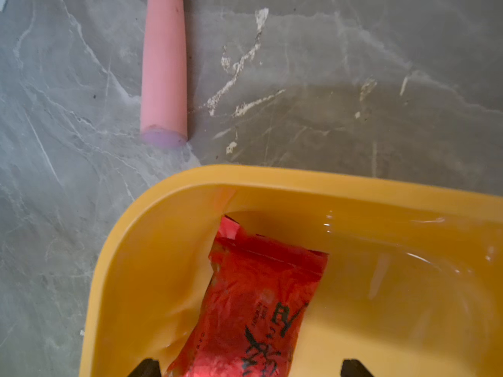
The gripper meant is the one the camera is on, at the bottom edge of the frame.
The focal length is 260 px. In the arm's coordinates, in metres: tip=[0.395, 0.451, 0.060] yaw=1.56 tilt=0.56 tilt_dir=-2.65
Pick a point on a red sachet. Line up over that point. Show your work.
Red sachet: pixel (226, 375)
Spot straight below the gripper: (258, 350)
Offset right in the image ≈ -0.014 m
Offset up in the image ≈ -0.011 m
Image right, in the arm's axes = (cos(yaw), sin(yaw)) = (cos(1.56), sin(1.56)) = (0.011, 1.000)
Image up, in the arm's axes = (-sin(yaw), cos(yaw)) = (-1.000, 0.011)
Move = offset right × image right + offset up × image up = -0.014 × (0.011, 1.000) + (-0.011) × (-1.000, 0.011) = (0.011, -0.014) m
New position = tip + move = (0.395, 0.451) + (0.011, -0.014) = (0.406, 0.437) m
Length of the move = √(0.011² + (-0.014)²) = 0.018 m
Already lined up (within 0.02 m)? 0.018 < 0.02, so yes
